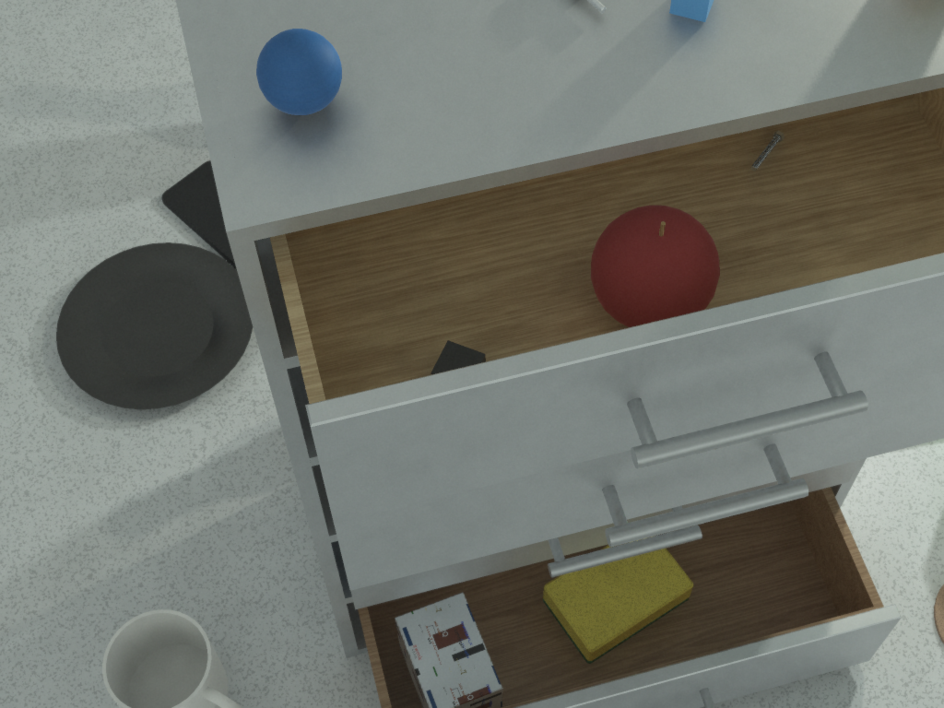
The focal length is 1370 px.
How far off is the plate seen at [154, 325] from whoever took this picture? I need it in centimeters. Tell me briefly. About 139.3 cm from the camera.
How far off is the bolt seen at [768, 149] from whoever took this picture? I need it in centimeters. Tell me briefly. About 83.7 cm from the camera.
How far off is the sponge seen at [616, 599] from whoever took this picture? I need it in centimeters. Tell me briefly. About 119.0 cm from the camera.
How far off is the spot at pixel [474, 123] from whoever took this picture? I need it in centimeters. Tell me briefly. About 69.7 cm from the camera.
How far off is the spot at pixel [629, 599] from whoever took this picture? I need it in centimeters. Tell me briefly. About 119.0 cm from the camera.
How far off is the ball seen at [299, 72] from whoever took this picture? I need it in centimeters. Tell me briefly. About 66.7 cm from the camera.
